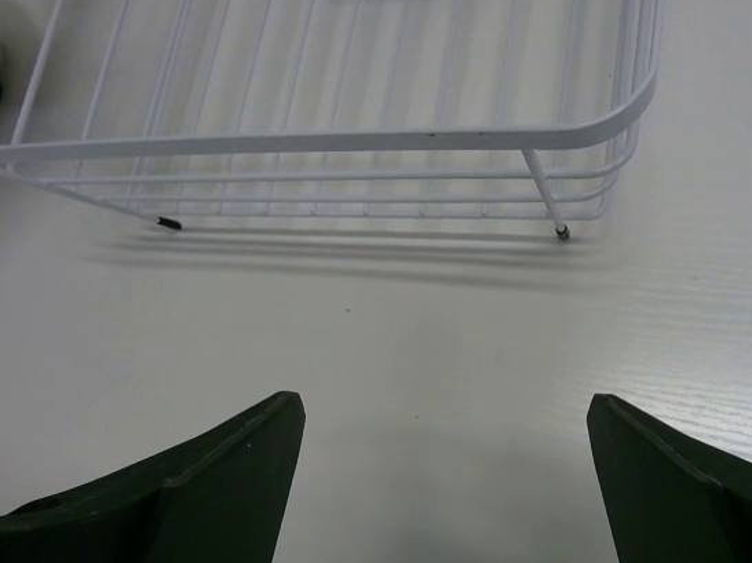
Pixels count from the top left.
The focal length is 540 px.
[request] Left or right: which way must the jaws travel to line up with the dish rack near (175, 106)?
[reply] left
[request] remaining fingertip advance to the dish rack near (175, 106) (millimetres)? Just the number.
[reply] 259
